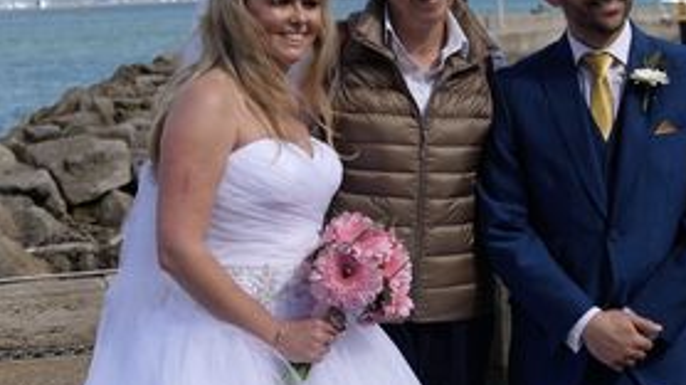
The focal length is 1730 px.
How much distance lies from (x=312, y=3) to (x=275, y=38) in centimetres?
10

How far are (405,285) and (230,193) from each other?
0.40 m

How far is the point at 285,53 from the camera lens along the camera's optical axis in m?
3.52

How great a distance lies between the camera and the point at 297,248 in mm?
3626

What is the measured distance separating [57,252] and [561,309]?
7982 mm

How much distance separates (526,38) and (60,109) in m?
12.5

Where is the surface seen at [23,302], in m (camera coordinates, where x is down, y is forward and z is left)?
(0.42, 6.61, 1.21)

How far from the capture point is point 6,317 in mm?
6605

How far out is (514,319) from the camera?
12.6 feet

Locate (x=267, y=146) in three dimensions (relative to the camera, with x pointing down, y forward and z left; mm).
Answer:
(-92, 3514, 152)

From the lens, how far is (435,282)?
3.84 meters

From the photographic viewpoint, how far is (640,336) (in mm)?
3595

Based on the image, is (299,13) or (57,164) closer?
(299,13)

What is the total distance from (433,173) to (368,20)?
0.36 meters

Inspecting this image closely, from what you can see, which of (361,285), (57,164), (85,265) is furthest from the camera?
(57,164)

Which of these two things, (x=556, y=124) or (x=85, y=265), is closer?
(x=556, y=124)

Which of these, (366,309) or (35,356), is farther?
(35,356)

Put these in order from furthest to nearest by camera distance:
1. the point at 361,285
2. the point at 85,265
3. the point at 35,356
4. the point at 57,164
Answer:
the point at 57,164
the point at 85,265
the point at 35,356
the point at 361,285

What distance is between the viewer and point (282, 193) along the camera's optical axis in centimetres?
353

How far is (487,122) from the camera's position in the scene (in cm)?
381

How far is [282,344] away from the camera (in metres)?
3.54

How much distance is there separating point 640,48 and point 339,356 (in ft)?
3.04

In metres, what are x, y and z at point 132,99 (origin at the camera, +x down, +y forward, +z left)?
(-1.32, 24.84, 3.01)
